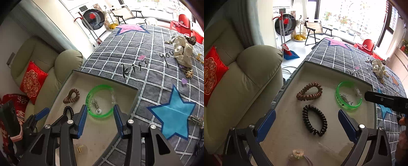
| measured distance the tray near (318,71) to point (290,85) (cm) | 8.7 |
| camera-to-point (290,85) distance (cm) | 16.4 |
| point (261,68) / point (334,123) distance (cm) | 38.2 |
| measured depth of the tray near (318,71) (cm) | 20.5 |
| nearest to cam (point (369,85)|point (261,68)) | point (369,85) |
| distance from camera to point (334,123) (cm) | 14.3 |
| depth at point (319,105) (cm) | 16.4 |
